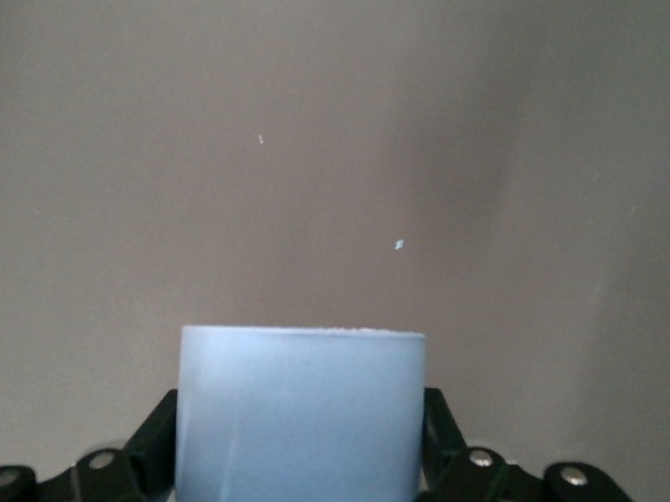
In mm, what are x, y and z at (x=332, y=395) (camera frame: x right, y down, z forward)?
(-1, 34, 108)

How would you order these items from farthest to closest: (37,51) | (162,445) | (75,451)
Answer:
(75,451)
(37,51)
(162,445)

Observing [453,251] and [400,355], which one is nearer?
[400,355]

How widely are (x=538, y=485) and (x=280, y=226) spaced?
1.091 ft

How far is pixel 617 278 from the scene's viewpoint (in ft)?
1.436

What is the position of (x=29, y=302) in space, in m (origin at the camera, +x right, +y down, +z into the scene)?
(-0.277, 0.046, 0.408)

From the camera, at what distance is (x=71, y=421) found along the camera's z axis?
42.1 cm

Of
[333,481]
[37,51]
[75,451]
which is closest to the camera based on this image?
[333,481]

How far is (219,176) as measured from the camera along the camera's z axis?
0.408m

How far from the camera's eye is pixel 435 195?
16.57 inches

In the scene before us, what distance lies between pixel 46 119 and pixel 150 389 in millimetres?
259

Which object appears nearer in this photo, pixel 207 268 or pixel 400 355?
pixel 400 355

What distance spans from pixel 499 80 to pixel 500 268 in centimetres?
17.2

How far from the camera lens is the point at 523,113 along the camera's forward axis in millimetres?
418

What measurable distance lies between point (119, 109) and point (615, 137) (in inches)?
17.72

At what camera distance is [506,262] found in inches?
16.96

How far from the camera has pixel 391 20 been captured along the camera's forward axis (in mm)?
404

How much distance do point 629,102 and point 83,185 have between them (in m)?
0.500

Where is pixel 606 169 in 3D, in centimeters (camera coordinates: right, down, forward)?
(25.2, -7.6, 42.8)

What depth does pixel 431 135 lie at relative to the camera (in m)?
0.416

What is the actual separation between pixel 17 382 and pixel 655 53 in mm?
658

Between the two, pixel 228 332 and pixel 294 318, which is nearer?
pixel 228 332

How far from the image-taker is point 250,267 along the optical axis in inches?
16.43
